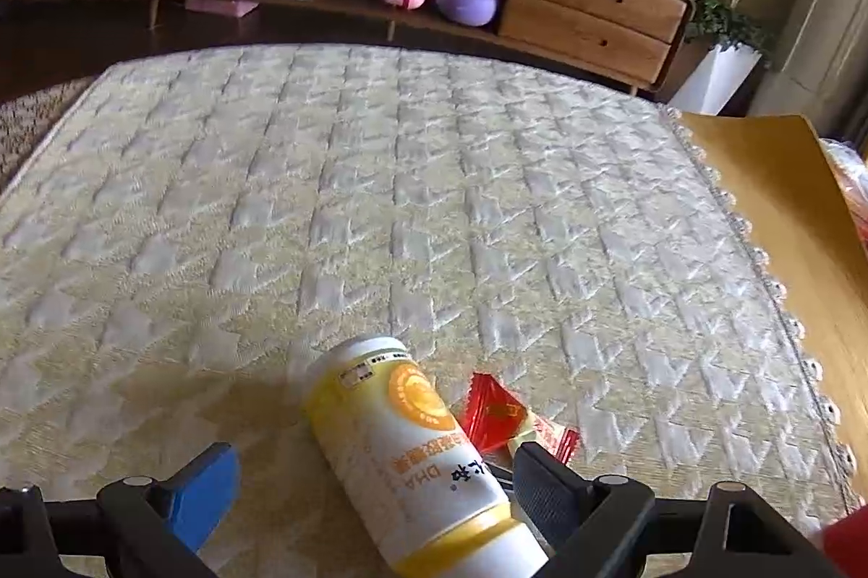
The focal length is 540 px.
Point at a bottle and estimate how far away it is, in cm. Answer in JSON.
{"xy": [432, 507], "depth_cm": 15.3}
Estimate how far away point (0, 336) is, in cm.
21.4
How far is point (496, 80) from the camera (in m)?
0.434
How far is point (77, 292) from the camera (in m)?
0.237
